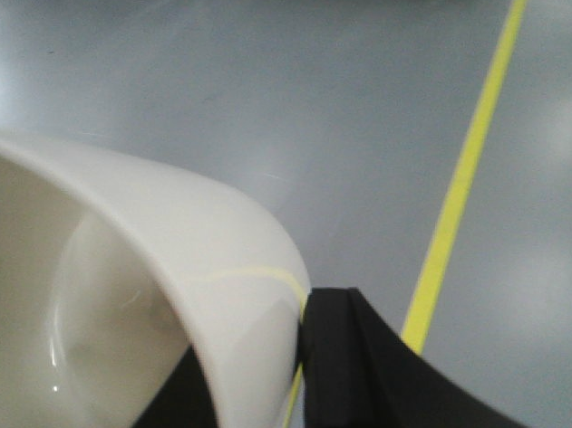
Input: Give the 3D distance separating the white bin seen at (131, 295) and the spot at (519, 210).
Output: 1501 mm
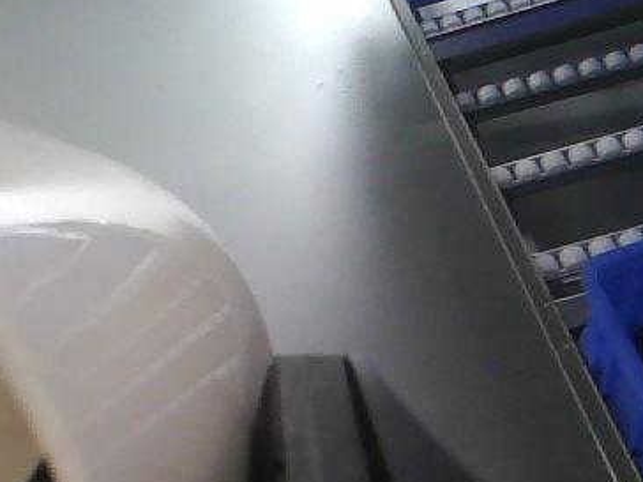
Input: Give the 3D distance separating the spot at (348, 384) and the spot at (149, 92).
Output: 1501 mm
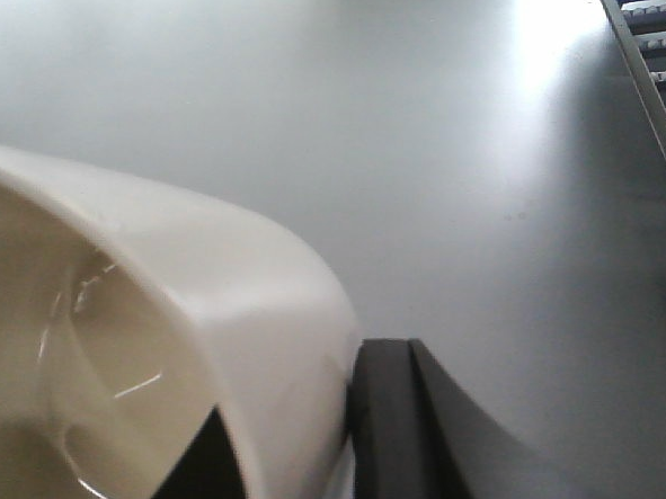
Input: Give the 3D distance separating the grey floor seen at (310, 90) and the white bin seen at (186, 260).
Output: 1806 mm
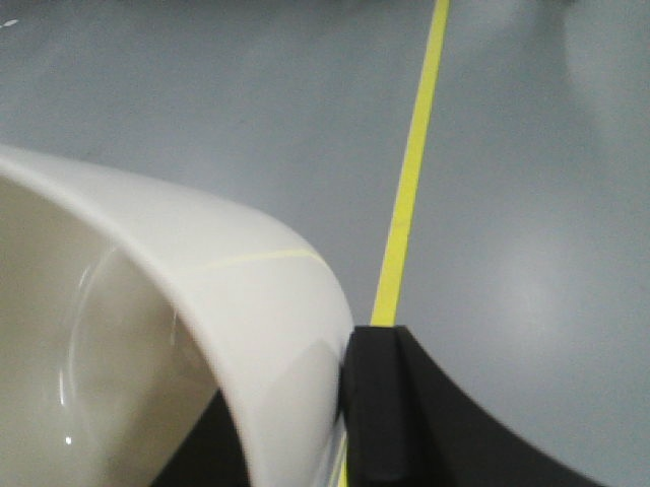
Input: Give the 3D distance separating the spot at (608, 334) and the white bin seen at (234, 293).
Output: 1317 mm
